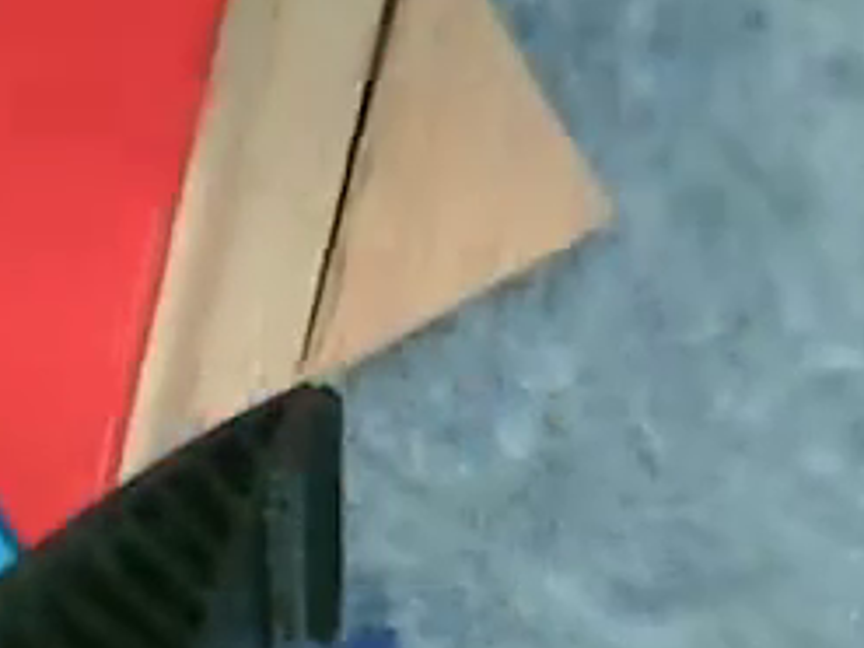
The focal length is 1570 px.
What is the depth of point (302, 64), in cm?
14.3
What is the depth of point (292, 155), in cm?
14.5
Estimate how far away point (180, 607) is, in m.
0.097
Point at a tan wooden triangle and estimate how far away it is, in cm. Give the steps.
Position in the image: (463, 162)
Opposite edges: (362, 141), (606, 202)
Size in the image = √((606 - 362)² + (202 - 141)²) = 252 px
Physical size ≈ 2.3 cm
Distance from the camera = focal length · physical size / size in the image = 1570 · 2.3 / 252 = 14.3 cm
